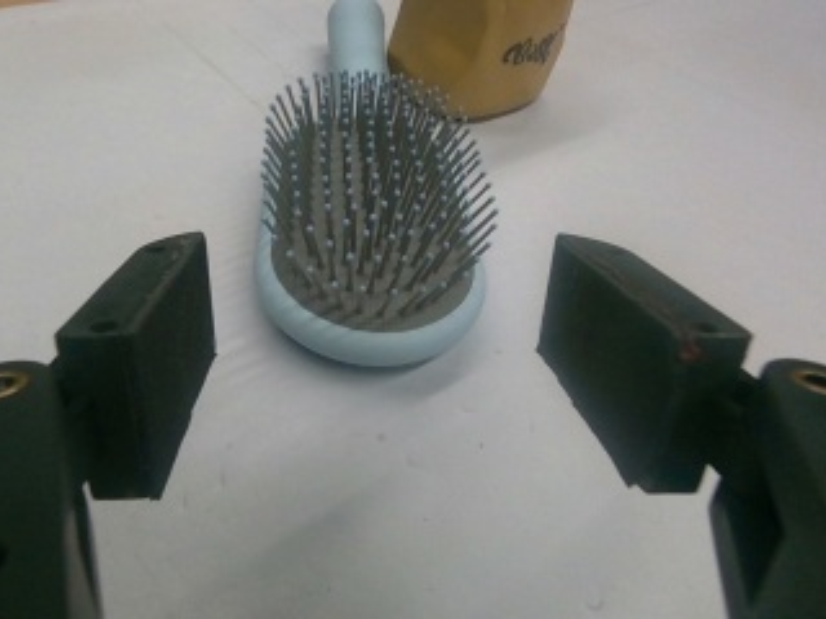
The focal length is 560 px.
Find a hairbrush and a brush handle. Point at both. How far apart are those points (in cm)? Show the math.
Hairbrush: at (380, 212), depth ≈ 16.0 cm
Brush handle: at (357, 32), depth ≈ 25.9 cm
Offset in the image plane ≈ 10.1 cm
Depth offset = 25.9 − 16.0 = 9.9 cm
Straight-line distance = √(offset in the image plane² + depth offset²) = √(10.1² + 9.9²) = 14.1 cm
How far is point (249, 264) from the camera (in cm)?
19.0
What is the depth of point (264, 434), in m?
0.15
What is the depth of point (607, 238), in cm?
21.7
